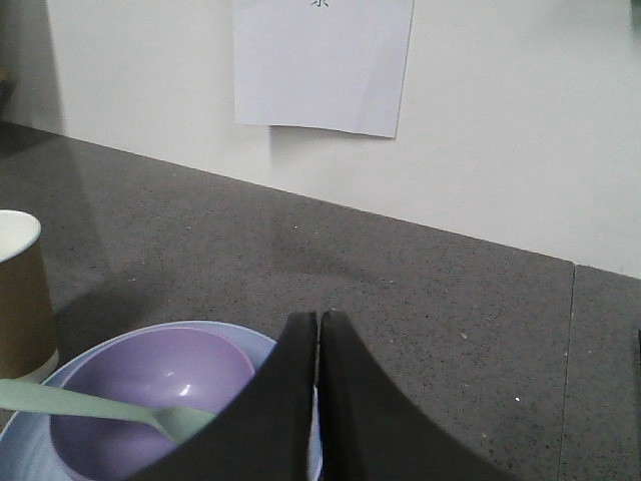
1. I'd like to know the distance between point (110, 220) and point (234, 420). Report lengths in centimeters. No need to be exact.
67 cm
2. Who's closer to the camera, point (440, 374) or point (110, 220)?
Point (440, 374)
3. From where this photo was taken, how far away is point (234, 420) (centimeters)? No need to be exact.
7 cm
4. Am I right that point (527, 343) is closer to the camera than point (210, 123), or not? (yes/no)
Yes
